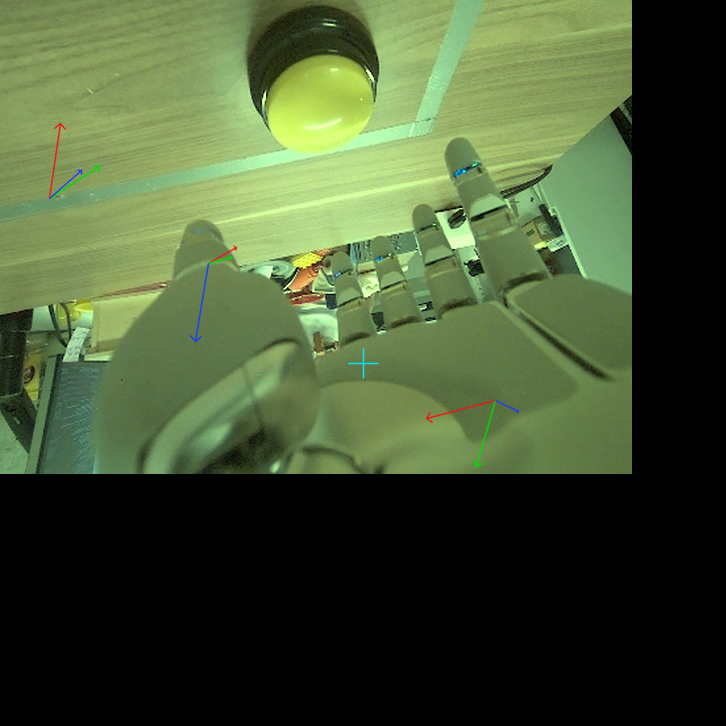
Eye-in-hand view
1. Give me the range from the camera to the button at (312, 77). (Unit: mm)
About 170 millimetres
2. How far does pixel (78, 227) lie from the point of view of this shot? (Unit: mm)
About 321 millimetres
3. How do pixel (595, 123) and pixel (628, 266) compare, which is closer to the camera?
Pixel (595, 123)
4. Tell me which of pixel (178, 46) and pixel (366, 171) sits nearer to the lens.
Pixel (178, 46)
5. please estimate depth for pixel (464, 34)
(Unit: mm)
About 197 millimetres
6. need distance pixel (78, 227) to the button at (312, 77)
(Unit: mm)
About 303 millimetres
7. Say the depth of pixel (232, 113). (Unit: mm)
About 223 millimetres
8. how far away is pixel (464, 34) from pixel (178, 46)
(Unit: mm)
About 180 millimetres
